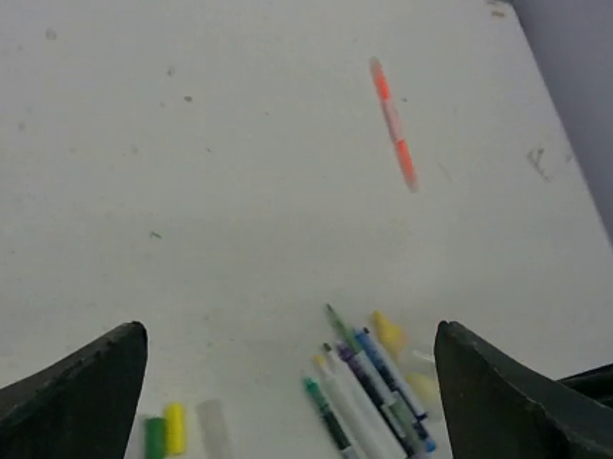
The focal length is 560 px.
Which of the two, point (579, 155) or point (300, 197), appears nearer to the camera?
point (300, 197)

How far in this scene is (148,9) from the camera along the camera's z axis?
0.478m

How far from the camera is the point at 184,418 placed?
363 millimetres

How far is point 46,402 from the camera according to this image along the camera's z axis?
0.094 metres

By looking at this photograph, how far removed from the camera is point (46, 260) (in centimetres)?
36.1

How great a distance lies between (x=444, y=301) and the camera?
1.693 feet

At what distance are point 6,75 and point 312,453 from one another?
0.341 m

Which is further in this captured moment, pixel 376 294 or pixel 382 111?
pixel 382 111

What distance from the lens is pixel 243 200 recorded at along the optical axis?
1.480ft

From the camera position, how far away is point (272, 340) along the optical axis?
16.36 inches

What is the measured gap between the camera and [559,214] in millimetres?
667

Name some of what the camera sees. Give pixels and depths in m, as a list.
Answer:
- orange-red pen (392, 121): 0.577 m

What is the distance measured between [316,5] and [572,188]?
0.395 meters

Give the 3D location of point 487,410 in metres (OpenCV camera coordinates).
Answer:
(0.035, 0.035, 0.106)

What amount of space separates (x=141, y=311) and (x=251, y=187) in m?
0.139

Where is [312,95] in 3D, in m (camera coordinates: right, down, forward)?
(0.006, -0.127, 0.535)

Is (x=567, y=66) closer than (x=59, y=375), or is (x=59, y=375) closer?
(x=59, y=375)

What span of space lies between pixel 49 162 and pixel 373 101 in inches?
12.63
